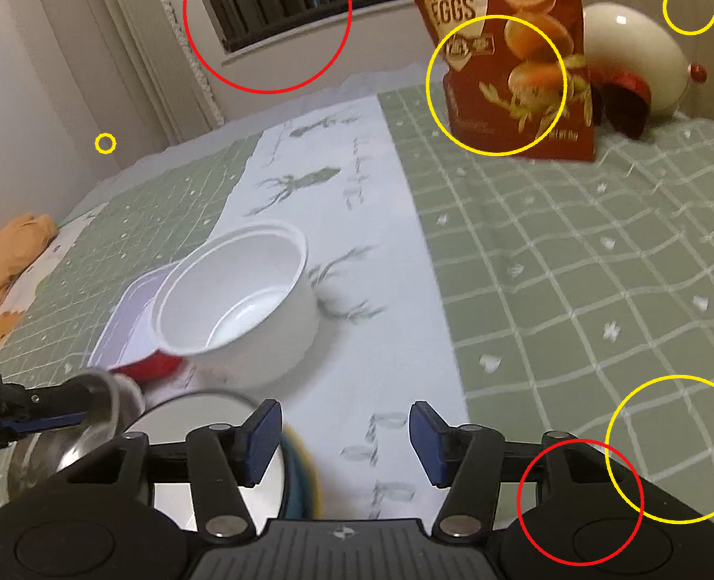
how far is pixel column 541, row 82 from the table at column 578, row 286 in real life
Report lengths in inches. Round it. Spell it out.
Twelve inches.
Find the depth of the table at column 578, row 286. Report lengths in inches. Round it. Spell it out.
Twelve inches.
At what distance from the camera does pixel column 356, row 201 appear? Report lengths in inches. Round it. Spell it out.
Twenty inches.
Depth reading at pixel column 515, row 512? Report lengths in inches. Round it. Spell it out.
Seven inches.
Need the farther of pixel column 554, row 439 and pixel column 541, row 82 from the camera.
Pixel column 541, row 82.
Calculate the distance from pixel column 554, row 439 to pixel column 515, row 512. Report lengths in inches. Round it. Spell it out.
Five inches.
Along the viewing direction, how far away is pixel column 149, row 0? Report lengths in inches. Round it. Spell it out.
Sixty inches.
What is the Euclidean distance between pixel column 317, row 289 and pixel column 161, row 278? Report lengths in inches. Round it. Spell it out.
Nine inches.
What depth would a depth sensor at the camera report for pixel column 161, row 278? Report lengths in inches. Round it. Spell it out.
Nineteen inches.
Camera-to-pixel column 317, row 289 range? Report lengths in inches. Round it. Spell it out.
Fifteen inches.
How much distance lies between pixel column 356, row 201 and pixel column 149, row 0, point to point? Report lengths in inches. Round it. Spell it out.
Eighty-four inches.
